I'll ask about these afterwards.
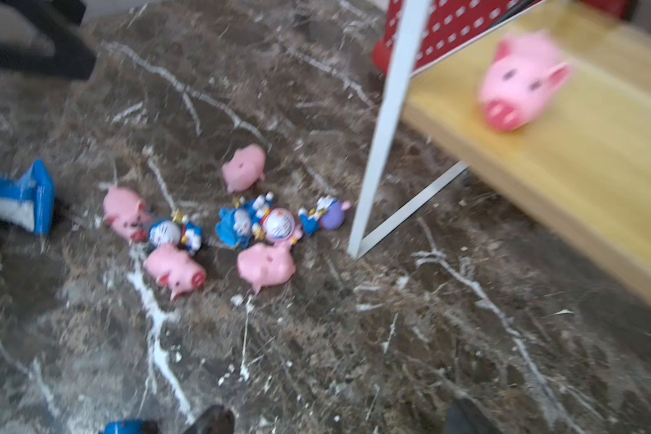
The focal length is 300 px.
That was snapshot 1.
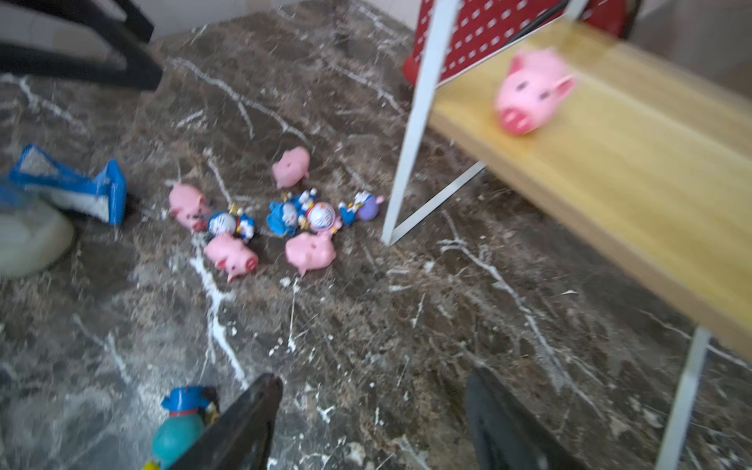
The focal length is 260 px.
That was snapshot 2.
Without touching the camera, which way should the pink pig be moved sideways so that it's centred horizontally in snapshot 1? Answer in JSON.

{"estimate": "left"}

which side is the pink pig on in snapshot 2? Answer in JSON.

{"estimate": "right"}

